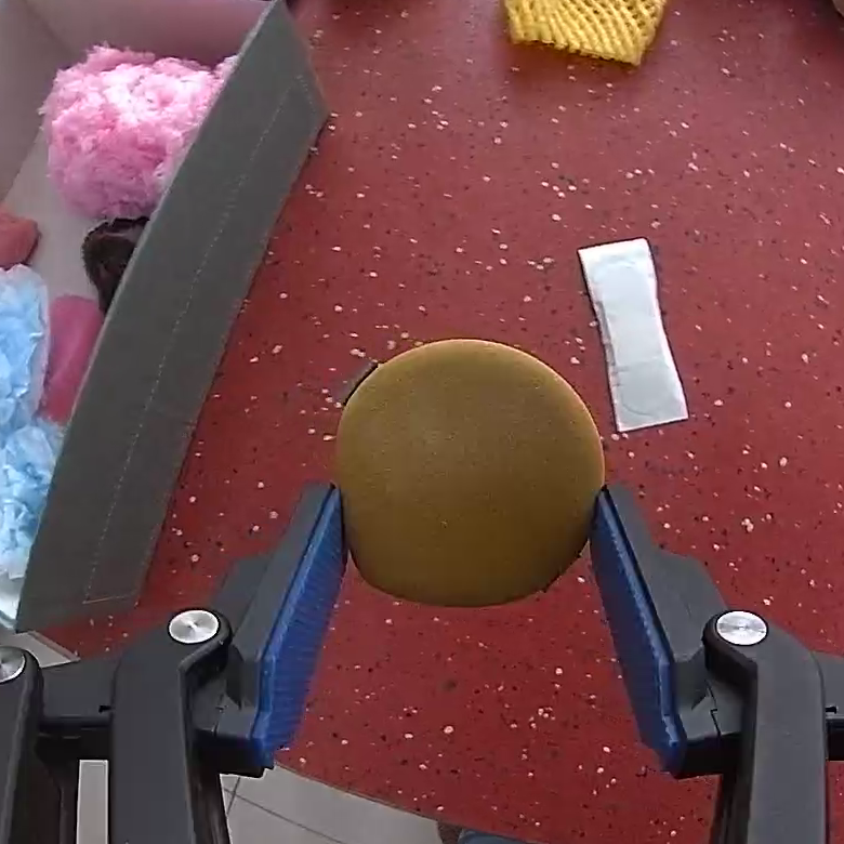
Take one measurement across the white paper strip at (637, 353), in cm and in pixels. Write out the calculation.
Actual size ≈ 8.9 cm
Opposite edges: (613, 242), (654, 427)
Size in pixels = √((654 - 613)² + (427 - 242)²) = 189 px
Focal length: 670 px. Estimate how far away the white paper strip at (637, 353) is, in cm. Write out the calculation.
Depth = focal length · actual size / size in pixels = 670 · 8.9 / 189 = 31.6 cm
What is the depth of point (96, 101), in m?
0.24
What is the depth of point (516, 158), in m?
0.33
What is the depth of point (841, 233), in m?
0.30
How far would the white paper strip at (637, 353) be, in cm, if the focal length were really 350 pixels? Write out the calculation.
Depth = focal length · actual size / size in pixels = 350 · 8.9 / 189 = 16.5 cm
